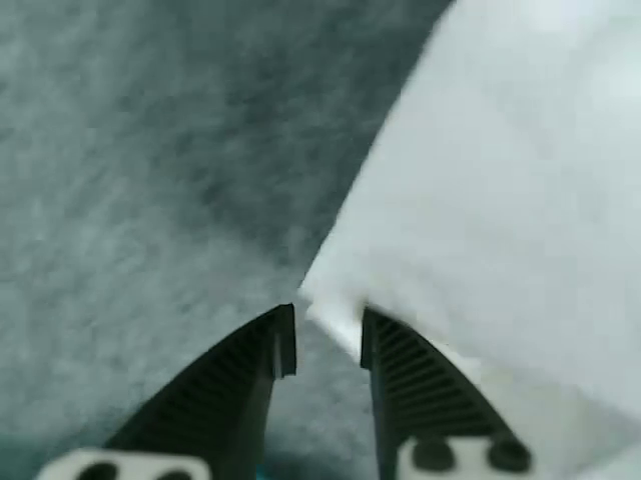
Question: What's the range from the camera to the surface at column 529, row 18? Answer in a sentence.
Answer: From the viewpoint of this photo, the surface at column 529, row 18 is 0.114m away.

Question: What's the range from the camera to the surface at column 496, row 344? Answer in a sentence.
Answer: The distance between the lens and the surface at column 496, row 344 is 0.140m.

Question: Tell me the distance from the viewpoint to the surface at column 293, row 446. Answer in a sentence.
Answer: Measured from the camera, the surface at column 293, row 446 is 0.160m away.

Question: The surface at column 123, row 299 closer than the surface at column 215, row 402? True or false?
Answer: False

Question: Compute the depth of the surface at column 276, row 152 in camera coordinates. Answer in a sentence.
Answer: From the lens, the surface at column 276, row 152 is about 0.130m away.

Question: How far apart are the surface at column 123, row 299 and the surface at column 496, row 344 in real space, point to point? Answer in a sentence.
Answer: From the surface at column 123, row 299 to the surface at column 496, row 344 it is 0.120m.

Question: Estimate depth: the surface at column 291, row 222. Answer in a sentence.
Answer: From the lens, the surface at column 291, row 222 is about 0.136m away.

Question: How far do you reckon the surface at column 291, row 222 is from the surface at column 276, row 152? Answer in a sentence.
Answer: The distance of the surface at column 291, row 222 from the surface at column 276, row 152 is about 0.021m.

